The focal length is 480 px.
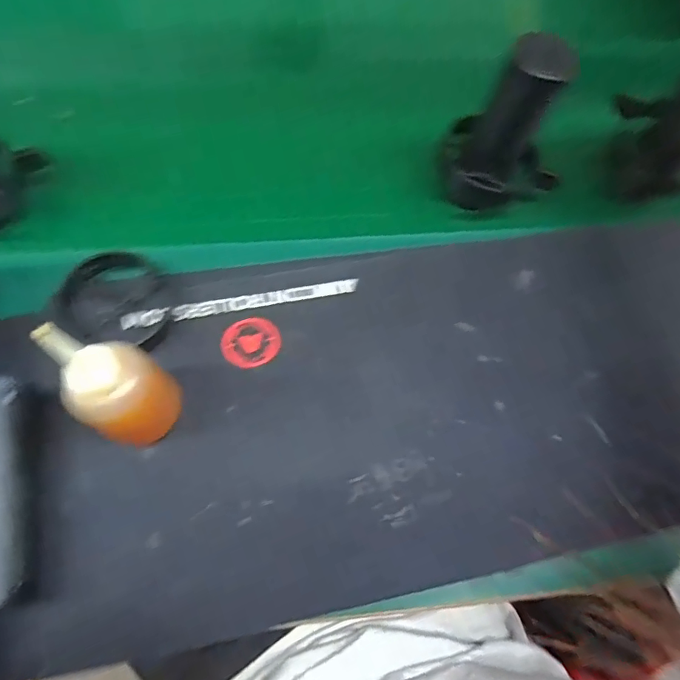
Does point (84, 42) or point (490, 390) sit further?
point (84, 42)

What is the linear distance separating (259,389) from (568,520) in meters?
0.316

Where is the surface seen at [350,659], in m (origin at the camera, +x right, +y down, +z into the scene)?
(0.010, 0.303, 0.446)

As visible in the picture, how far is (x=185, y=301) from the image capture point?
1.493ft

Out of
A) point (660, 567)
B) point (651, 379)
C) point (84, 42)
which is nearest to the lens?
point (660, 567)

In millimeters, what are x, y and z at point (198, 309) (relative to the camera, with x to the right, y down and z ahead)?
(-135, -28, 451)

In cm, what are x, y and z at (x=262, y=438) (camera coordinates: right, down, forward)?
(-7.1, 9.2, 43.7)

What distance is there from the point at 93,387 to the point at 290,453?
0.626 ft

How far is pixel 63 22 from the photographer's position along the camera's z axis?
66.8cm

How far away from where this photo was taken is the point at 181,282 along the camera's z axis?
45.5cm

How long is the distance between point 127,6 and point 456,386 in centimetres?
70.8

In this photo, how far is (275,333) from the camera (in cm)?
44.7

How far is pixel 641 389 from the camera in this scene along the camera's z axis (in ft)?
1.510

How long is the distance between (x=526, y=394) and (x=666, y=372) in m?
0.127

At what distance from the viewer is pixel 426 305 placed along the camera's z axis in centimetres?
49.0

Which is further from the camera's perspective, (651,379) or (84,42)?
(84,42)

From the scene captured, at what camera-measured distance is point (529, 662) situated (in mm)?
441

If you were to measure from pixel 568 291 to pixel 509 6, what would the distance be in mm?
645

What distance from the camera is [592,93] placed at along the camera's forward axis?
0.868 meters

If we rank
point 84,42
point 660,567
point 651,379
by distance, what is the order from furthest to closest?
point 84,42, point 651,379, point 660,567

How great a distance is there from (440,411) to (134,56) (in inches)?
27.22

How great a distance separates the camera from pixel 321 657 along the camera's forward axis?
0.454 m

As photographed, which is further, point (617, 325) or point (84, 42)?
point (84, 42)
